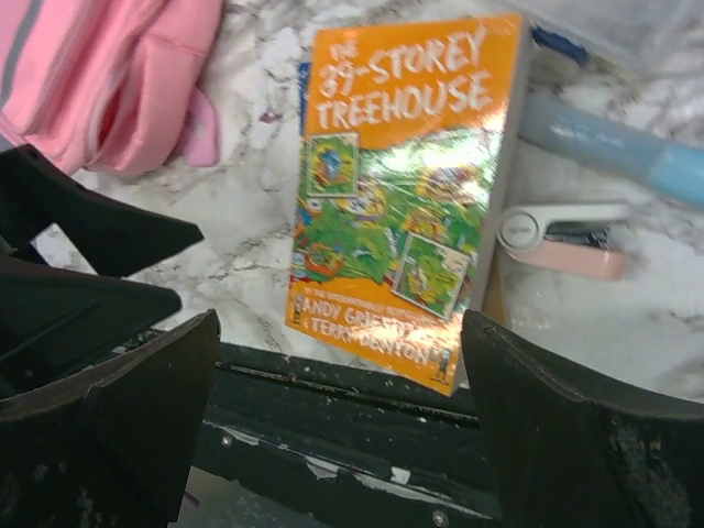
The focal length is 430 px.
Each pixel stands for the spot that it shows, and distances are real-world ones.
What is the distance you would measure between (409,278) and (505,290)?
2.73 inches

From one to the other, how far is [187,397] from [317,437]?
289mm

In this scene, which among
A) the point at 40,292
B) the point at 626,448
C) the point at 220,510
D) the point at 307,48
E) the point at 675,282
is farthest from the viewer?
the point at 220,510

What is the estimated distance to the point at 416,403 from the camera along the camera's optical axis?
32.5 centimetres

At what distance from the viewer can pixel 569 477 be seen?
7.4 centimetres

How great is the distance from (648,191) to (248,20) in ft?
1.078

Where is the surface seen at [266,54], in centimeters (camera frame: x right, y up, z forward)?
(-7.4, 17.7, 35.6)

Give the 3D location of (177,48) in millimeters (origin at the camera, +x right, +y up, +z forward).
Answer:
(-152, 186, 364)

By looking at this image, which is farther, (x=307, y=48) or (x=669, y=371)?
(x=307, y=48)

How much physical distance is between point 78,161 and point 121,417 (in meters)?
0.403

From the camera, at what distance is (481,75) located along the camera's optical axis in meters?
0.210

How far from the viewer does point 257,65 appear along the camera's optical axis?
363 mm

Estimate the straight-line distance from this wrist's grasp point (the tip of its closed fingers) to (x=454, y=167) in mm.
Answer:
119

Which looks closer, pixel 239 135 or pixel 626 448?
pixel 626 448

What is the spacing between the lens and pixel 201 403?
0.432 ft

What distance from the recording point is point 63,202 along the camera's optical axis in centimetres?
26.8

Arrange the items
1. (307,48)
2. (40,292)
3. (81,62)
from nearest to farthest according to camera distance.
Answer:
(40,292) < (307,48) < (81,62)

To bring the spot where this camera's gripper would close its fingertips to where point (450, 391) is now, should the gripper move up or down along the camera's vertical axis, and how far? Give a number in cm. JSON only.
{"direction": "down", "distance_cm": 5.0}

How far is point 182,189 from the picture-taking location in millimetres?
441

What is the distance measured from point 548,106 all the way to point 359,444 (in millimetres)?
288

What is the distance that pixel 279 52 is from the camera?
0.348 m

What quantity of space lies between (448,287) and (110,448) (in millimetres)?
182

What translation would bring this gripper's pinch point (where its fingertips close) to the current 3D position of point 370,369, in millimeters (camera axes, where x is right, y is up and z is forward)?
(17, -61, 193)

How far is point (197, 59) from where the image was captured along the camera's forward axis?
1.240 ft

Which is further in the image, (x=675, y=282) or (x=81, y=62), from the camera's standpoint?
(x=81, y=62)

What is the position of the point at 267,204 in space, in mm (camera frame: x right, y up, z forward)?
(-77, 55, 378)

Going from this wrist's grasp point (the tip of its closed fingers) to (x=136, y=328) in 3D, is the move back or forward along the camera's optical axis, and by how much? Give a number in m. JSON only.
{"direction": "forward", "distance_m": 0.061}
